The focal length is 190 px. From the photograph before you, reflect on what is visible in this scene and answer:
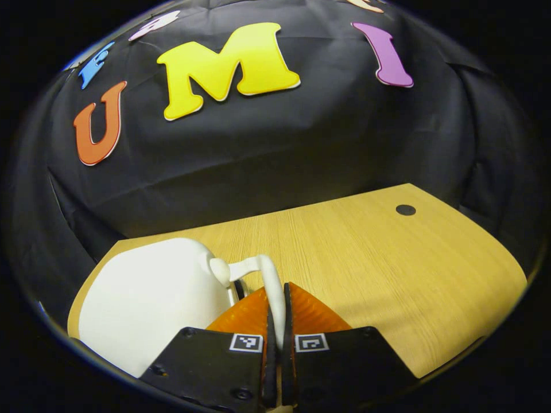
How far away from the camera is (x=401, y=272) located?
0.730 feet

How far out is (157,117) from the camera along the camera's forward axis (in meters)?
0.347

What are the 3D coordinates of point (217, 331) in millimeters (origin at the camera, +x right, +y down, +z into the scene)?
(-29, 67, 65)

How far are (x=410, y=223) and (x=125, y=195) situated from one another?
778 millimetres

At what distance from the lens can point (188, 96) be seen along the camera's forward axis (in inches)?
12.94

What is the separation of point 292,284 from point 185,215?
44.5 centimetres

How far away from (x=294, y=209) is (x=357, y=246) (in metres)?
0.220

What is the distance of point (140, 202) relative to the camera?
1.480ft

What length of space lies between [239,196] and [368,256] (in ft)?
1.114

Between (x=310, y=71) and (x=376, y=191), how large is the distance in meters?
0.410

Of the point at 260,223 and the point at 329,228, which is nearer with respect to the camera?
the point at 329,228

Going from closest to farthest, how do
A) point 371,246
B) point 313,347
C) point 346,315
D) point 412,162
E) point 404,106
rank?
point 313,347 < point 346,315 < point 371,246 < point 404,106 < point 412,162

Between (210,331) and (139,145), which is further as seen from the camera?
(139,145)

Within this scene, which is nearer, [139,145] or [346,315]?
[346,315]

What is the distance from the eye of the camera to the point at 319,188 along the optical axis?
467 millimetres

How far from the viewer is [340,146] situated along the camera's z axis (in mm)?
407

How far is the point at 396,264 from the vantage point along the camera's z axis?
0.242 m

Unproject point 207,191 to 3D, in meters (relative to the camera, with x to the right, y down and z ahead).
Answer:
(-0.176, -0.043, 0.452)

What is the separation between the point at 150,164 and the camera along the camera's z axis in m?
0.404

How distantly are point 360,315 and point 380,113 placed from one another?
50.2cm

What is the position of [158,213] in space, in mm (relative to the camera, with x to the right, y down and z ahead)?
(-354, 22, 473)

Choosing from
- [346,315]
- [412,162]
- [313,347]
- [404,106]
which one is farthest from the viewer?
[412,162]

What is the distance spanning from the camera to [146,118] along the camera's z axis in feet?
1.130
